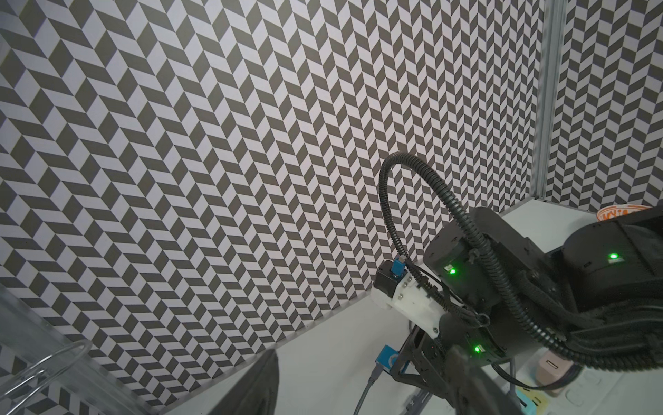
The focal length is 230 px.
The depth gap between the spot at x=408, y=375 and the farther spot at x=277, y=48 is 2.9 in.
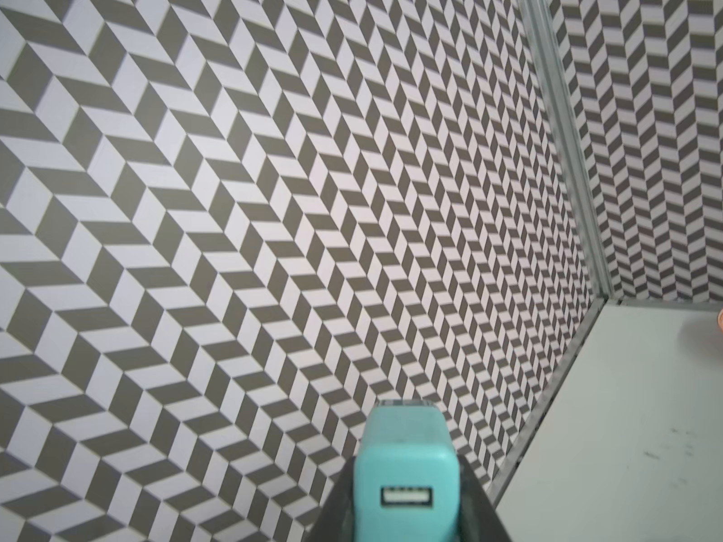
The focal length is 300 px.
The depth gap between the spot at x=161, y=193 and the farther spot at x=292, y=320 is 2.1 in.
